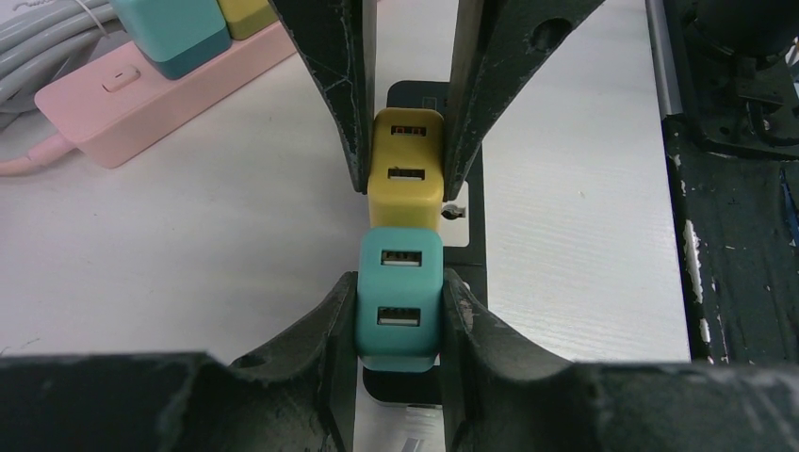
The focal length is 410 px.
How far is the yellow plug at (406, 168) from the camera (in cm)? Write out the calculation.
Physical size ≈ 2.4 cm
Edges: (371, 166), (442, 170)
Apparent size = √((442 - 371)² + (170 - 166)²) = 71 px
Depth = focal length · physical size / apparent size = 410 · 2.4 / 71 = 13.9 cm
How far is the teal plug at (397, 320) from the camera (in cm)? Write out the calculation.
Physical size ≈ 4.4 cm
Edges: (395, 371), (403, 228)
Apparent size = √((403 - 395)² + (371 - 228)²) = 143 px
Depth = focal length · physical size / apparent size = 410 · 4.4 / 143 = 12.6 cm
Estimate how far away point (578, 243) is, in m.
0.216
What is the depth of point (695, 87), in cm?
25.8
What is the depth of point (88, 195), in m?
0.209
